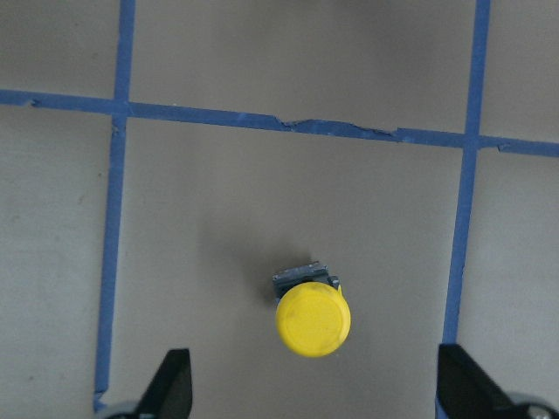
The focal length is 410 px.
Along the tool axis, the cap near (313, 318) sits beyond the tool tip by 4.7 cm.
